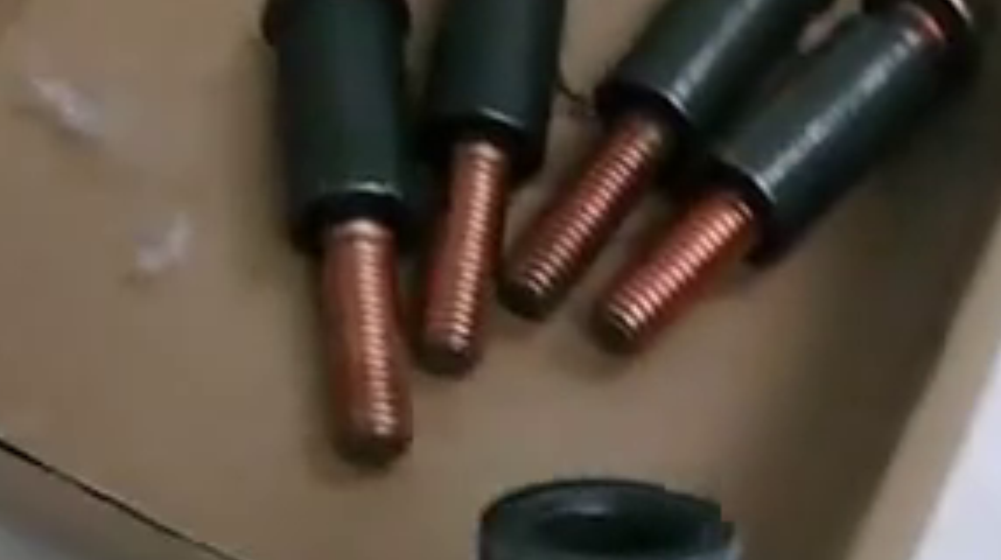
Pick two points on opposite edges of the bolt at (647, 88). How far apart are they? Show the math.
Real size ≈ 1.5 cm
Edges: (618, 64), (700, 134)
Size in the image = √((700 − 618)² + (134 − 64)²) = 108 px
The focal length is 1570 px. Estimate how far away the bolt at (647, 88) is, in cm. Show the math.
Depth = focal length × real size ÷ size in the image = 1570 × 1.5 ÷ 108 = 21.8 cm
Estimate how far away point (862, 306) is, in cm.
21.6
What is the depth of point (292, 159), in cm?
20.6
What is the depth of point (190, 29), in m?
0.23
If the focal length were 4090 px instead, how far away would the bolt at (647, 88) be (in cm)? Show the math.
Depth = focal length × real size ÷ size in the image = 4090 × 1.5 ÷ 108 = 56.8 cm
